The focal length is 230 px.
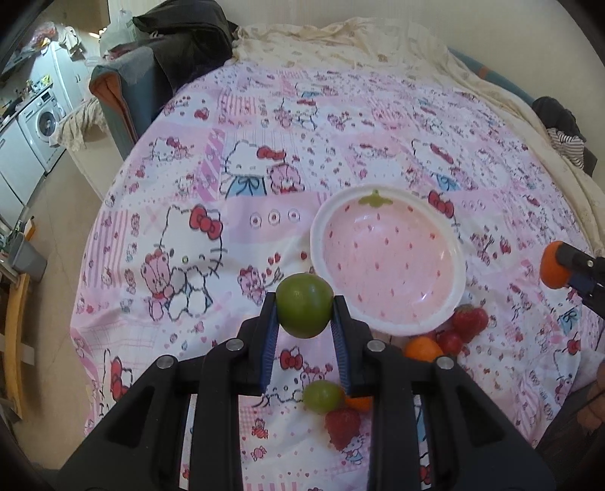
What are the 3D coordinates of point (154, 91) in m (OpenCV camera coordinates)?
(-0.313, -0.317, 0.337)

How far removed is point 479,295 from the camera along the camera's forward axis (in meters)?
0.23

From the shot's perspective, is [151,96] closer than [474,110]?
Yes

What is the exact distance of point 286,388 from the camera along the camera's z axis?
175 mm

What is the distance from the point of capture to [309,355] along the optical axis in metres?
0.19

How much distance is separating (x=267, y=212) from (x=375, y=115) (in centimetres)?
35.3

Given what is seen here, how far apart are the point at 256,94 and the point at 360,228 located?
0.40m

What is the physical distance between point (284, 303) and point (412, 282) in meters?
0.20

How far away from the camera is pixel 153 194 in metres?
0.24

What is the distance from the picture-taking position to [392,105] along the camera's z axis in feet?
1.51

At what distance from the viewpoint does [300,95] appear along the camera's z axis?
46.4cm

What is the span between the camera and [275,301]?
0.359ft

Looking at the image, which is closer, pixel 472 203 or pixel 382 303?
pixel 382 303

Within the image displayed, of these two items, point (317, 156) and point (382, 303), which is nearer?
point (382, 303)

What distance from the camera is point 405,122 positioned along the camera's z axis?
1.394 feet

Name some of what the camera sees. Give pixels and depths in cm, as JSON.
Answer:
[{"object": "small orange", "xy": [358, 402], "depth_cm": 15.2}, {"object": "bowl", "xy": [459, 264], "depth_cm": 24.4}]

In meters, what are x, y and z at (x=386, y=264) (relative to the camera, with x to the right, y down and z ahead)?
(0.098, 0.027, 0.265)

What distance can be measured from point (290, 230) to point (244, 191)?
2.96 inches
